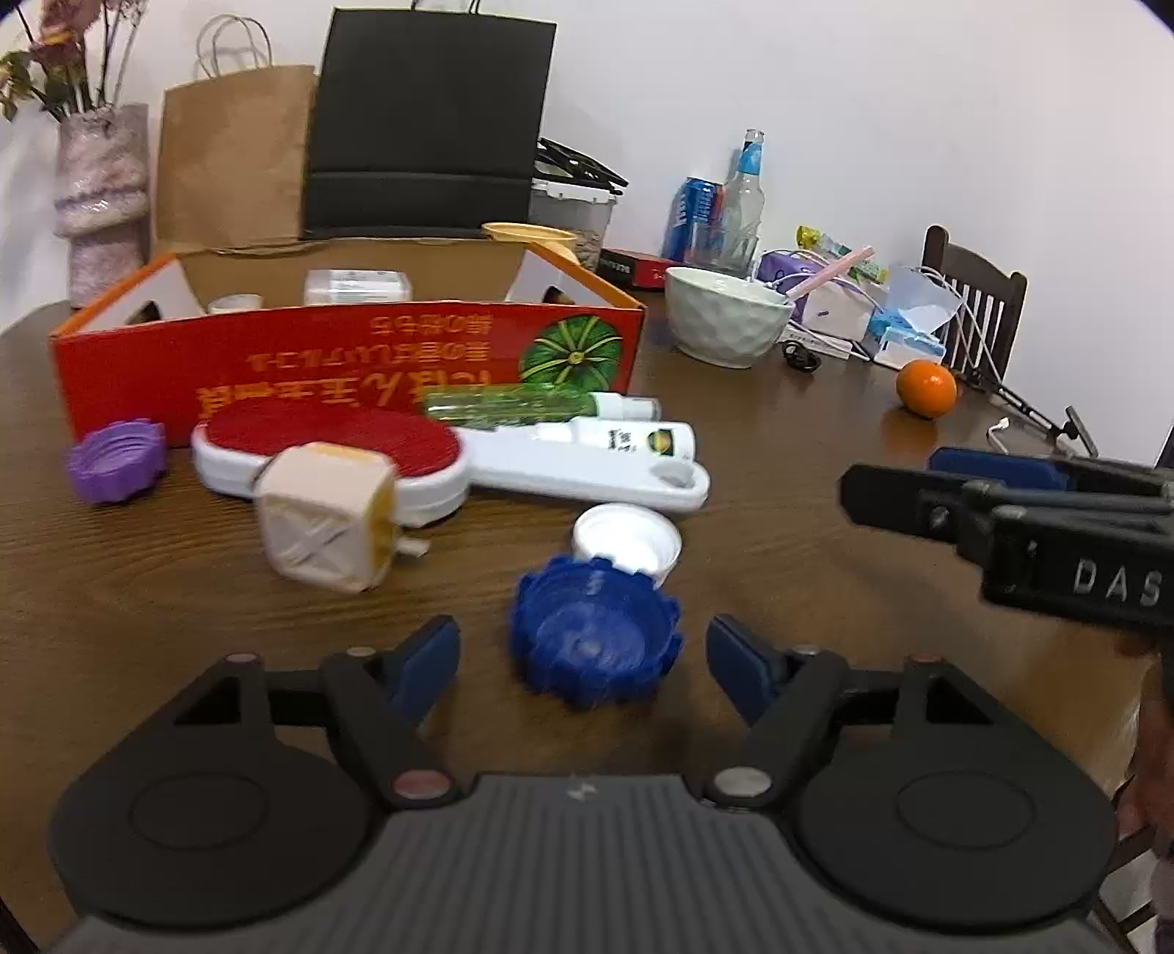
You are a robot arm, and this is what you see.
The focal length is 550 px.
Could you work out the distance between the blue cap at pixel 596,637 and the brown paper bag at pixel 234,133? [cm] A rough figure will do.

66 cm

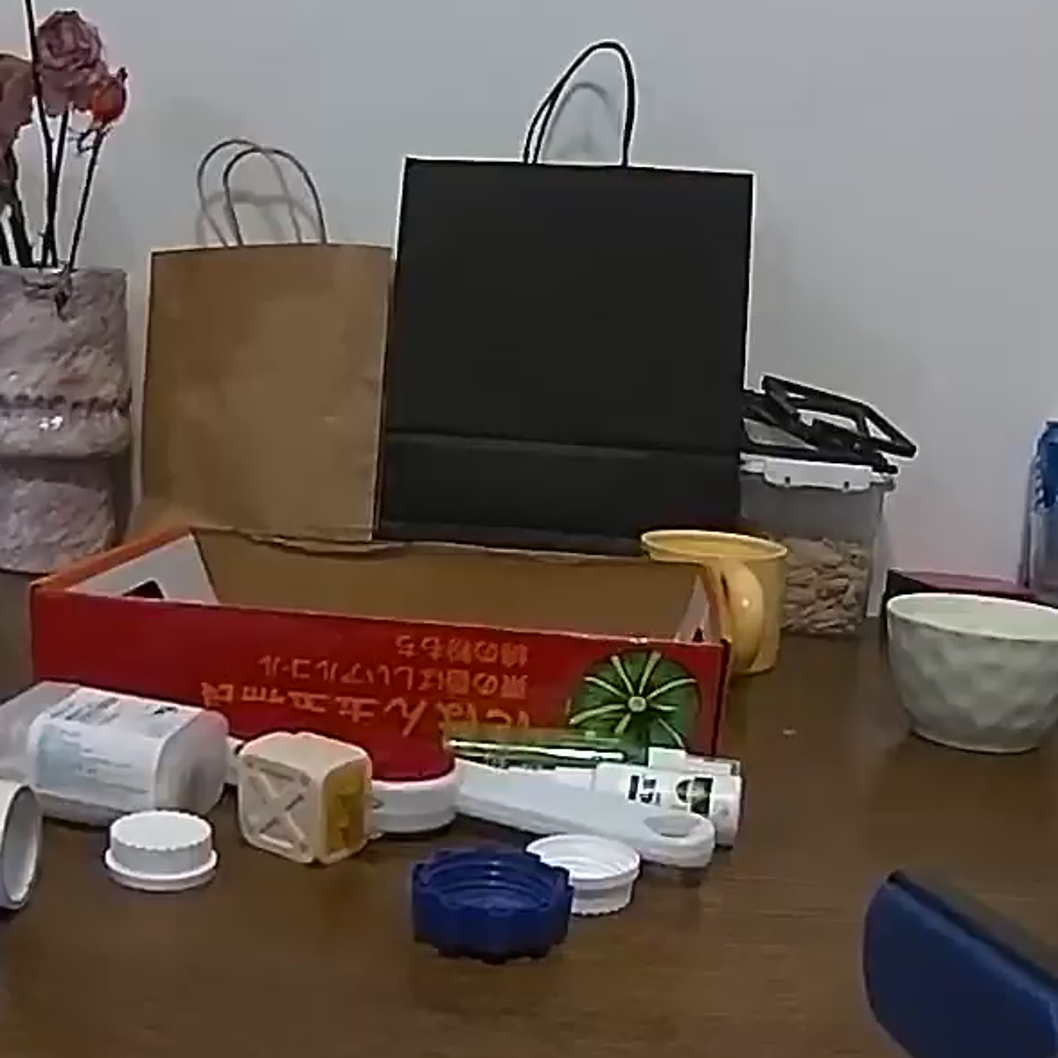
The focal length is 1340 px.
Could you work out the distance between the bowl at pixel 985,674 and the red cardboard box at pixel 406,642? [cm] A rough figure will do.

30 cm

